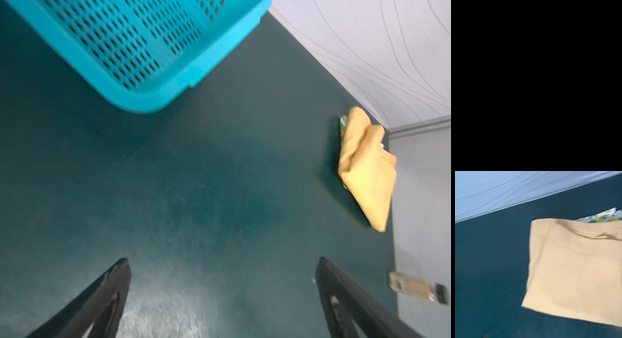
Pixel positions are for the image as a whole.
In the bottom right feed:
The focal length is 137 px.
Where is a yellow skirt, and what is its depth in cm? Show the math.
Pixel: (578, 273)
Edges: (574, 318), (585, 223)
Span in pixels = √((585 - 574)² + (318 - 223)²) = 96 px
Actual span ≈ 21.2 cm
Depth = focal length × actual span / span in pixels = 137 × 21.2 / 96 = 30.3 cm
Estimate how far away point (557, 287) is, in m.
0.312
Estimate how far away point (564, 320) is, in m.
0.336
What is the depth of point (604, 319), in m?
0.289
